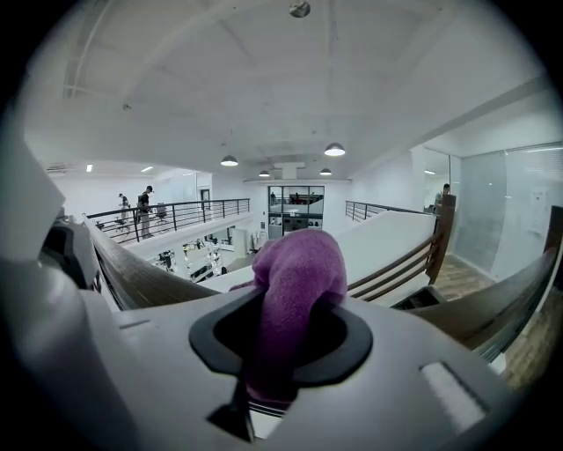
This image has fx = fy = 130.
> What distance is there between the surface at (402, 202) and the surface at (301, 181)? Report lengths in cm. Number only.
545.1
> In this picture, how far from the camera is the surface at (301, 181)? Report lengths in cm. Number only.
721.8
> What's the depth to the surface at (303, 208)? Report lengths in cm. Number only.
781.2
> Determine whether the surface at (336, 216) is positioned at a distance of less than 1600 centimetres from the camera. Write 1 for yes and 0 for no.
1
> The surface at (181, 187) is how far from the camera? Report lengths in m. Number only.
5.427
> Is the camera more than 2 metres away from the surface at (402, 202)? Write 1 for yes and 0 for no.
1
